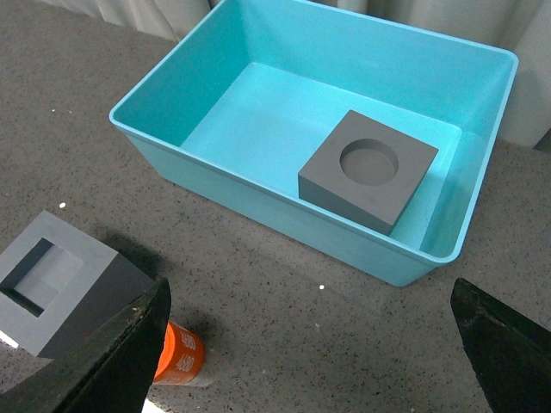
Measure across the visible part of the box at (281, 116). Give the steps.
Physical size ≈ 31.7 cm
Edges: (147, 75), (482, 177)
Apparent size = √((482 - 147)² + (177 - 75)²) = 350 px
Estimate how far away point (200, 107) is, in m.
0.43
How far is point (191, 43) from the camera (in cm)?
37.3
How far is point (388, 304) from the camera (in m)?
0.32
